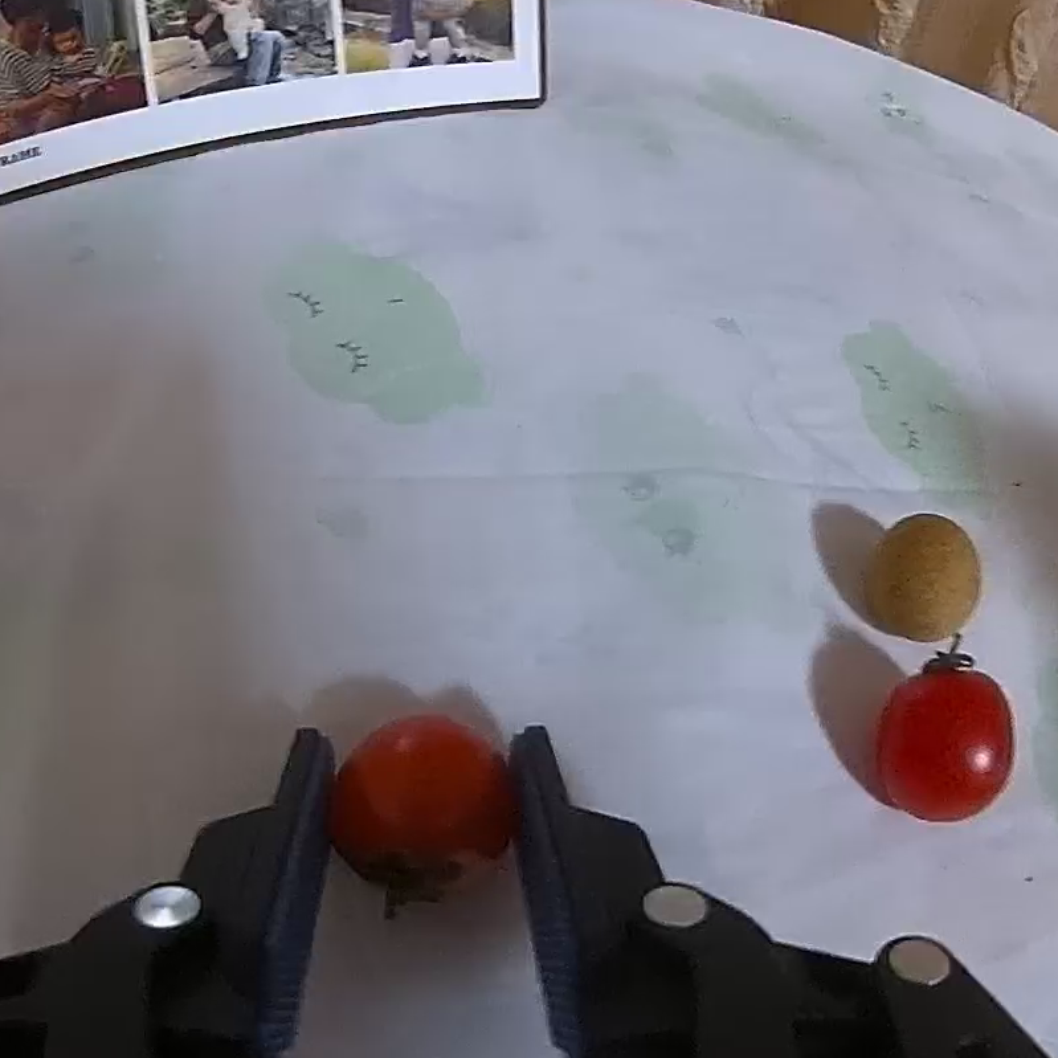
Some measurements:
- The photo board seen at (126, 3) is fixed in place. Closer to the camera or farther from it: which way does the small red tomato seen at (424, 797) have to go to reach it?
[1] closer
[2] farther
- 2
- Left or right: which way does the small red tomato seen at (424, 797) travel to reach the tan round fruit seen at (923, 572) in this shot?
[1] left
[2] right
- 2
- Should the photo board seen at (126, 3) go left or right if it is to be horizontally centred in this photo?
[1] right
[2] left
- 1
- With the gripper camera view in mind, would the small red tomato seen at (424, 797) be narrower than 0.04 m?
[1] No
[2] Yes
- 2
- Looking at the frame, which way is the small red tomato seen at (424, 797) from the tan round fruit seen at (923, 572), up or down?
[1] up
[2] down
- 2
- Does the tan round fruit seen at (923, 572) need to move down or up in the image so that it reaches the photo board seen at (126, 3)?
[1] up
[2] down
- 1
